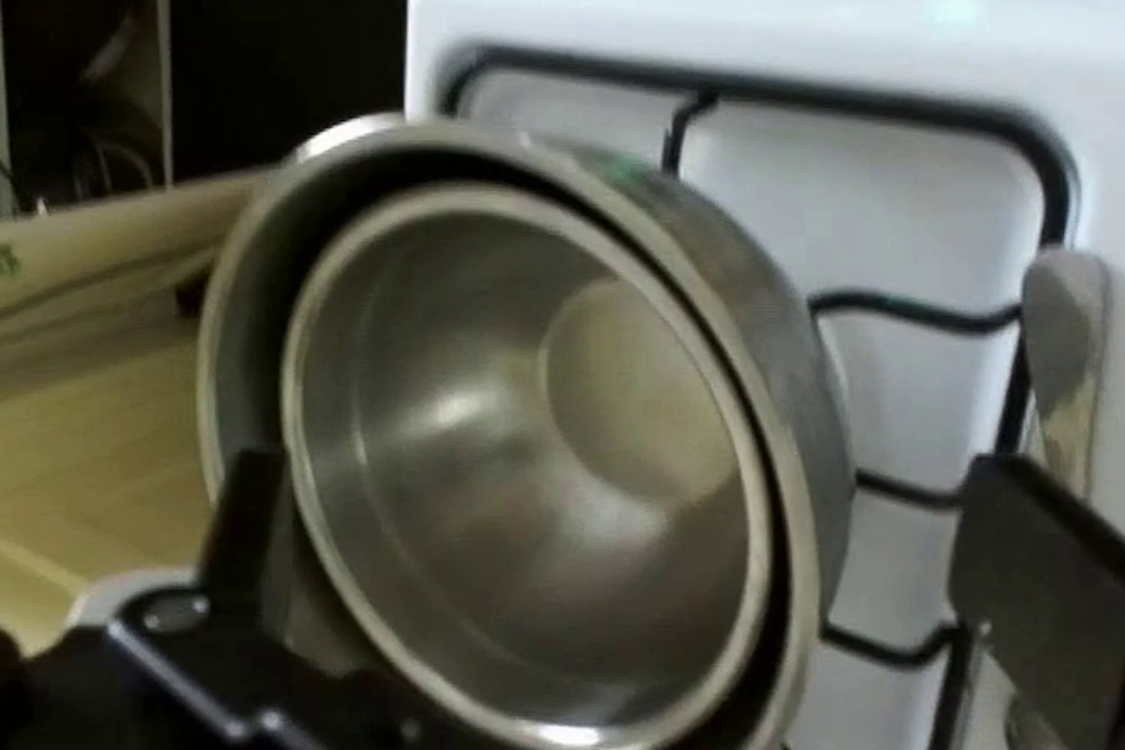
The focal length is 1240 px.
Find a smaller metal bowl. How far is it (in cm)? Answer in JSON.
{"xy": [519, 436], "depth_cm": 43.4}
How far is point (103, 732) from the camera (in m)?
0.11
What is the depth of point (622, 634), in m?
0.40
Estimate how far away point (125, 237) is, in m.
1.53
